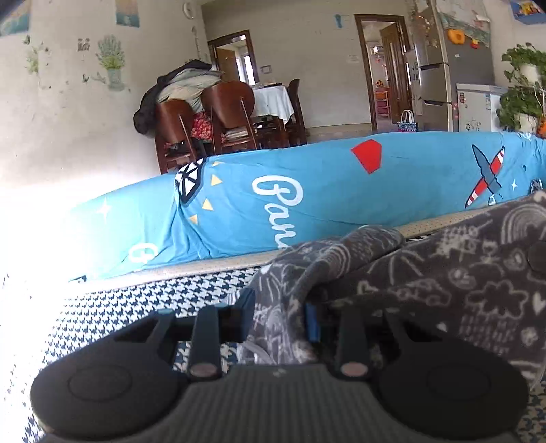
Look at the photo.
> Of the houndstooth cover near (x=136, y=307) and the fridge near (x=440, y=68), is the latter farther from the camera? (yes/no)
yes
> How far is the blue printed sheet near (x=324, y=191) from where the picture was taken?
0.44 m
> Please identify which of the point at (x=293, y=45) and the point at (x=202, y=111) is nearest the camera.
the point at (x=202, y=111)
> For the log: distance between the fridge near (x=440, y=68) and the point at (x=469, y=207)?
2.00 m
> Which is more close to camera, the point at (x=373, y=110) or the point at (x=469, y=207)?
the point at (x=469, y=207)
> Distance of the point at (x=190, y=150) from the lens?
1.63 m
> Can you tell me which is farther away, the point at (x=244, y=35) or the point at (x=106, y=120)?
the point at (x=244, y=35)
